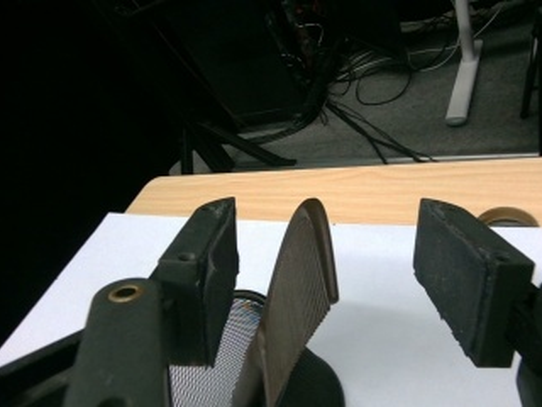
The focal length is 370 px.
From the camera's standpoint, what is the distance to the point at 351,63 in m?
1.87

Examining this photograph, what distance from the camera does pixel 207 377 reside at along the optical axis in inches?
9.75

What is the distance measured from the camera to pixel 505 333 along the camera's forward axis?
69 mm

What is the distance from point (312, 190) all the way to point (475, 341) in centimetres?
37.3

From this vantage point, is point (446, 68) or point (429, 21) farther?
point (429, 21)

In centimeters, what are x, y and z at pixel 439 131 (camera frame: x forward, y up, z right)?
(127.9, 25.8, 60.5)

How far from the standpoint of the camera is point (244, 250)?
15.81 inches

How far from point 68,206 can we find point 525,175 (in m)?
1.32

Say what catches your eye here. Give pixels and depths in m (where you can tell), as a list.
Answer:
- small round ring (507, 217)
- comb (297, 287): 0.118 m

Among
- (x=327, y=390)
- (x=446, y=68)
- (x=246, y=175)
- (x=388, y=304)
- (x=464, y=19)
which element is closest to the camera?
(x=327, y=390)

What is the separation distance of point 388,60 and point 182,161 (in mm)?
1082

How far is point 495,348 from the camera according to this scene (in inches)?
2.77

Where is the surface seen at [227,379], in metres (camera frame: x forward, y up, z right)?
(0.256, -0.121, -0.029)

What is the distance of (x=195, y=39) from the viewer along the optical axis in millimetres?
1470

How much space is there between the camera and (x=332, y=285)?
10.1cm

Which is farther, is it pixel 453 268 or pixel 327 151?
pixel 327 151

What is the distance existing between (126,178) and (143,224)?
1030mm

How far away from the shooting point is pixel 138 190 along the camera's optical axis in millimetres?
1530
